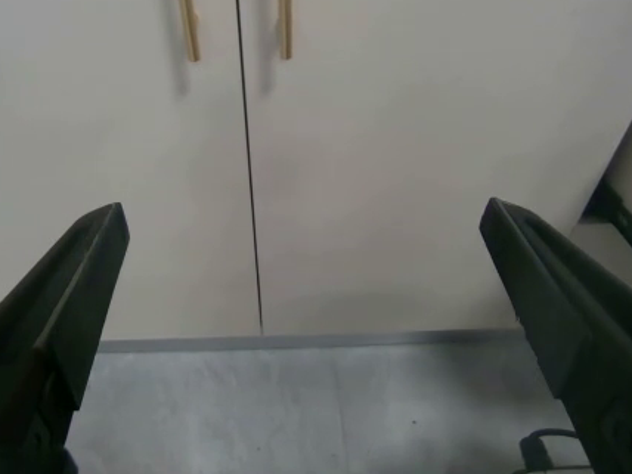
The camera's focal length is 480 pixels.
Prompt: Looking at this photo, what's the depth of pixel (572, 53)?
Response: Approximately 45.3 cm.

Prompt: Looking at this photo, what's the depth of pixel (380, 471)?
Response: Approximately 66.4 cm.

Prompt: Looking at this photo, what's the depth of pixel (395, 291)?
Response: Approximately 66.0 cm.

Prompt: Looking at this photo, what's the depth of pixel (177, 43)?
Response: Approximately 40.0 cm.

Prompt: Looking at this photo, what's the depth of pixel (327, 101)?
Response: Approximately 45.5 cm.

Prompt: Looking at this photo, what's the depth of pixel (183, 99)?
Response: Approximately 43.5 cm.

